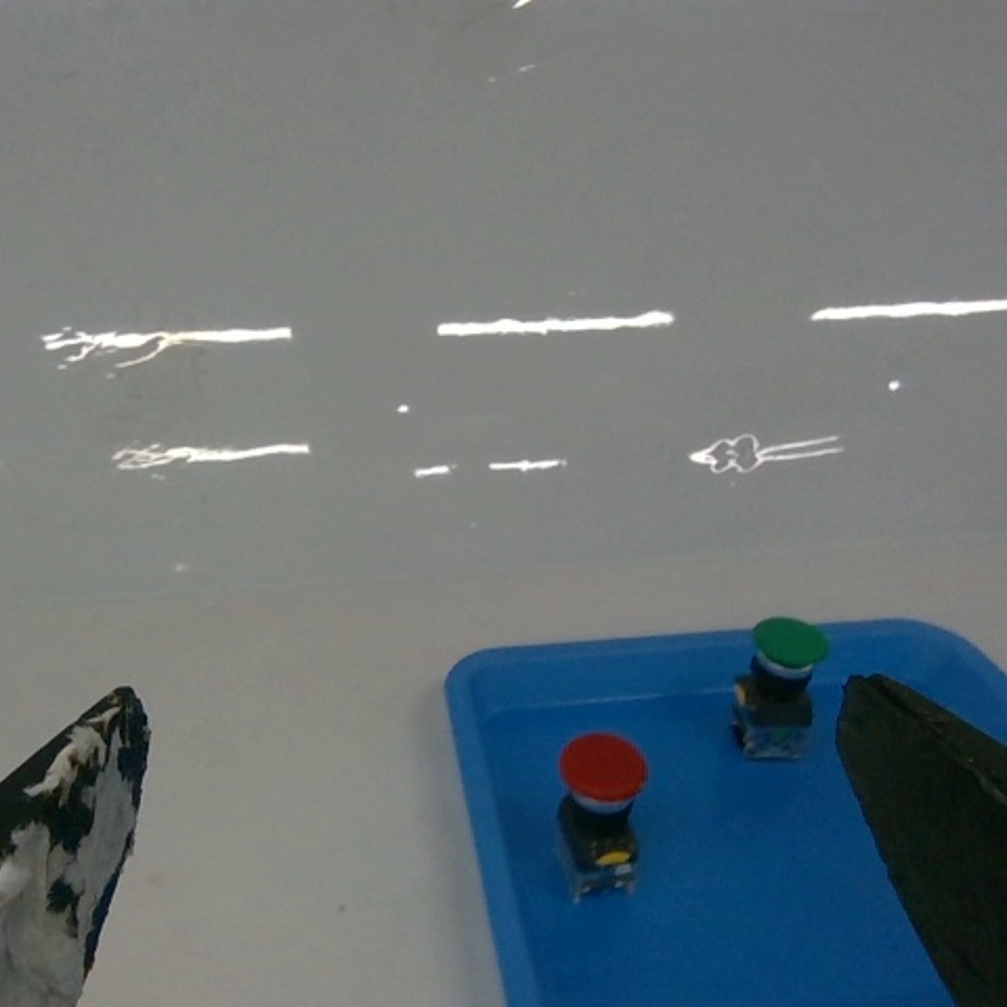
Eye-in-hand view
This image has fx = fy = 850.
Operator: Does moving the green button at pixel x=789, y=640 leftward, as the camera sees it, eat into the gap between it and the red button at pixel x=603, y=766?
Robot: yes
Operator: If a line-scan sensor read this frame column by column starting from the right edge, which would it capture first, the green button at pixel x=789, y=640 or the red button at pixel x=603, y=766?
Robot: the green button
